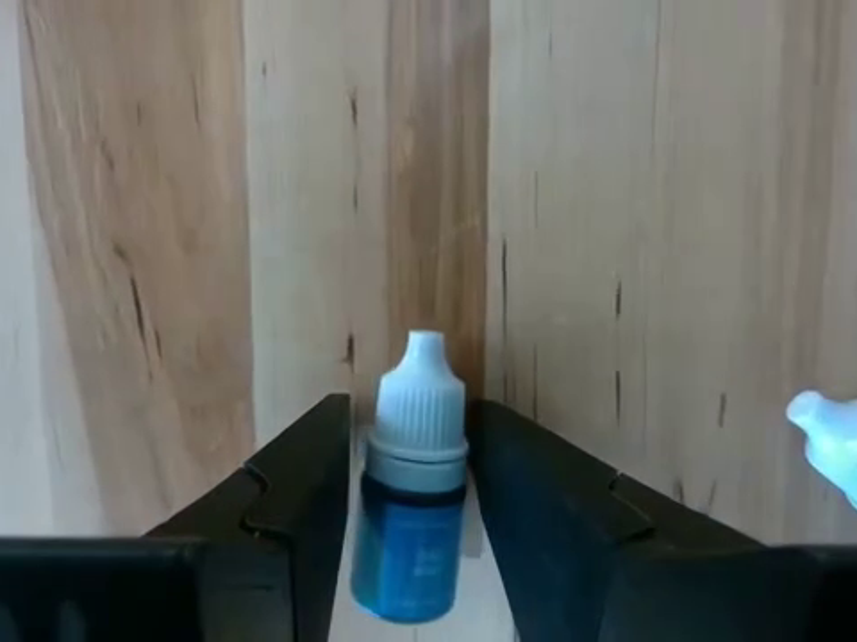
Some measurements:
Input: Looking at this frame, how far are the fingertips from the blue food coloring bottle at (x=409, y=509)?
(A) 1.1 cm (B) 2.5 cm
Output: B
